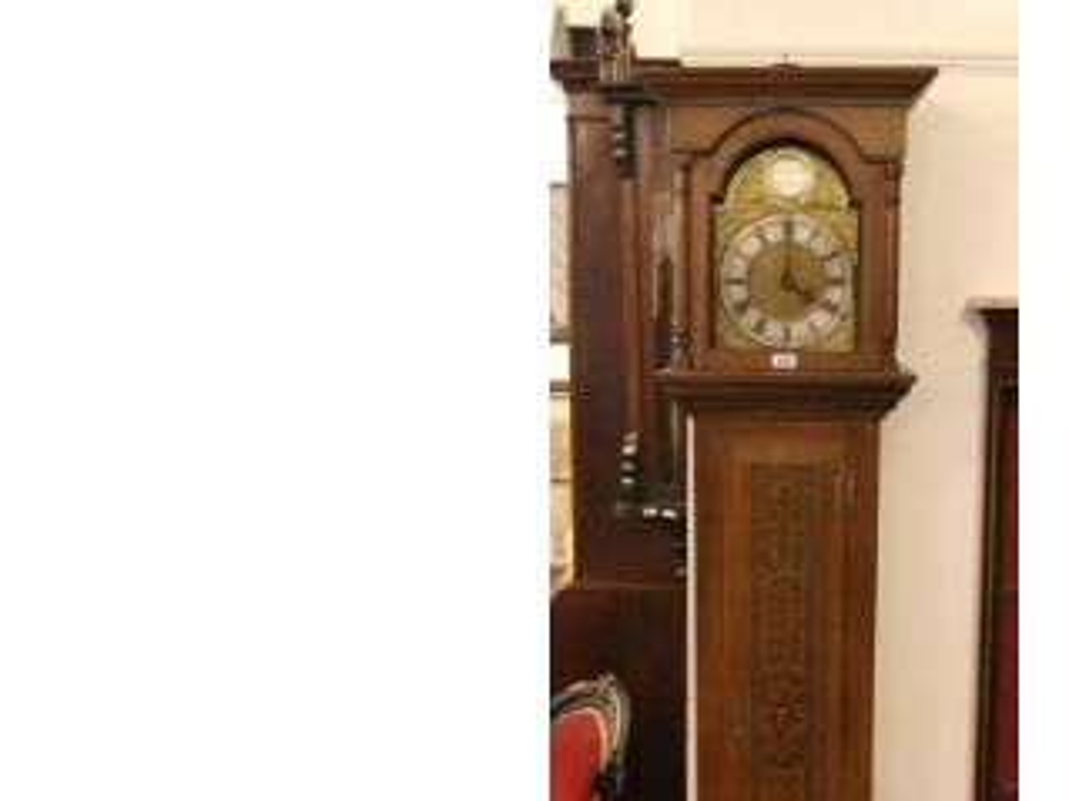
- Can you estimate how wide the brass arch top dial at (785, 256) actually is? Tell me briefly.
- About 0.24 m across.
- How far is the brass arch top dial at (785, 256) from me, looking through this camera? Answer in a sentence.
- The camera is 4.61 m from the brass arch top dial at (785, 256).
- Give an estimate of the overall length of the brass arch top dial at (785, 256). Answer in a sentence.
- It's about 0.35 m long.
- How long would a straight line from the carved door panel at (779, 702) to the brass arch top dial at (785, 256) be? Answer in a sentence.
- They're about 0.76 m apart.
